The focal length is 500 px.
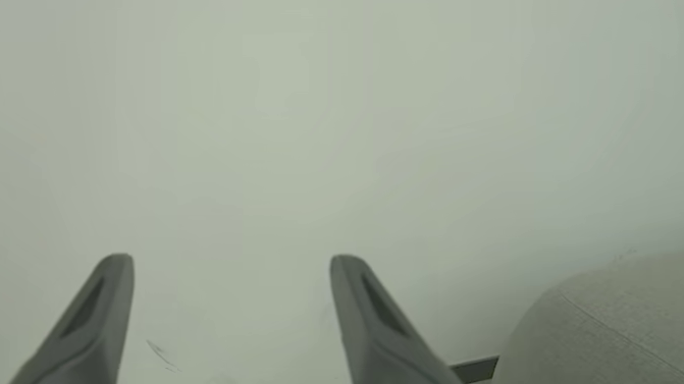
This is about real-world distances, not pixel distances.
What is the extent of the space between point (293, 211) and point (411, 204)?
18.5cm

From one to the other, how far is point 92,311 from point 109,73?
557 mm

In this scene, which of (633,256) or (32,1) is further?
(633,256)

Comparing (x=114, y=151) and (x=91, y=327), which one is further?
(x=114, y=151)

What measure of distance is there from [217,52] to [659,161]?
759 mm

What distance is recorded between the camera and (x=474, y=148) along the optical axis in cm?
78.4

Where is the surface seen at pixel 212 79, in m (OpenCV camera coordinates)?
(-0.161, -0.141, 0.610)

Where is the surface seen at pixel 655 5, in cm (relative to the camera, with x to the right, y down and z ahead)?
(44.9, -26.8, 81.8)

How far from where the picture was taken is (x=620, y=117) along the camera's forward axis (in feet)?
2.831

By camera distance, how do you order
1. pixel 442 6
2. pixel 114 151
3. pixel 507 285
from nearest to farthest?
pixel 114 151, pixel 442 6, pixel 507 285

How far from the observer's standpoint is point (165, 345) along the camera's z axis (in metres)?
0.687

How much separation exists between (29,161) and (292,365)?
501 millimetres

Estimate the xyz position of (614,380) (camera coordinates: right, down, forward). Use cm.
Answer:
(25.8, 18.2, 50.7)

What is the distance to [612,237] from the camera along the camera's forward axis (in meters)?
0.952

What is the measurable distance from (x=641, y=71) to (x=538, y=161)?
201mm

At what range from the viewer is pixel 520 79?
0.773 m

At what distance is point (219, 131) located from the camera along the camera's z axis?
2.074 ft

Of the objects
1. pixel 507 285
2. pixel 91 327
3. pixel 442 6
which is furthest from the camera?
pixel 507 285

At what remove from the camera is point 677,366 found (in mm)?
476

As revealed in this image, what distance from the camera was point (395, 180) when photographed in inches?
29.65

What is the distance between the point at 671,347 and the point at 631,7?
523 millimetres

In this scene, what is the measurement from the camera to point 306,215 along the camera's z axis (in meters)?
0.716

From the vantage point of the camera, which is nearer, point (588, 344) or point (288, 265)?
point (588, 344)
